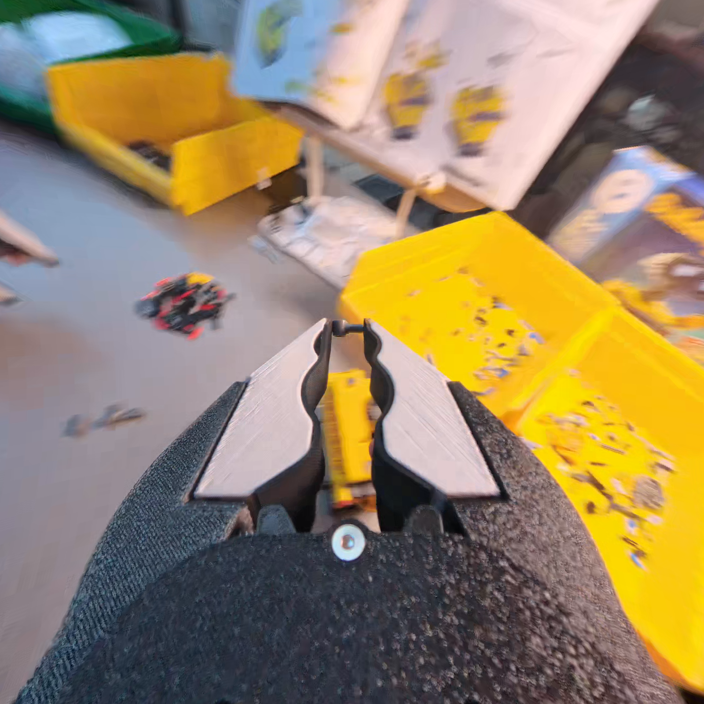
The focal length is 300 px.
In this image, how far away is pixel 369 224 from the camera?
1.608 feet

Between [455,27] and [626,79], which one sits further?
[626,79]

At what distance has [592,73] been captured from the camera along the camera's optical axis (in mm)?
247

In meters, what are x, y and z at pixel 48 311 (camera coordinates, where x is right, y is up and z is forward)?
(-0.312, 0.042, 0.304)

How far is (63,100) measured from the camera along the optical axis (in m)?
0.393

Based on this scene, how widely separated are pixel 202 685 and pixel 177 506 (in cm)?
3.1

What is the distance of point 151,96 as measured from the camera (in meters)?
0.477

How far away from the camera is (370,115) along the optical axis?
0.312 metres

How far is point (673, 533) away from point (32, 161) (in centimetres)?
91.8

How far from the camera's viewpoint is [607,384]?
16.43 inches

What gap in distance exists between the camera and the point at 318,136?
1.101 feet

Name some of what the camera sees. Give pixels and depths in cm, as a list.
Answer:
- small black pin (344, 328): 15.0 cm
- yellow model (348, 430): 19.7 cm
- open booklet (438, 76): 28.1 cm

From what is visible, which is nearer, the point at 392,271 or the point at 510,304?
the point at 392,271

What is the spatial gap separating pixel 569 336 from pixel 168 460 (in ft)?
1.517

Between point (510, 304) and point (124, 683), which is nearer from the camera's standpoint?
point (124, 683)

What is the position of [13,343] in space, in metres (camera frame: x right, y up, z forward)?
(-0.319, 0.008, 0.278)

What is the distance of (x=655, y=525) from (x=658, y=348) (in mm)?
204

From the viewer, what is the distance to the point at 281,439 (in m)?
0.075
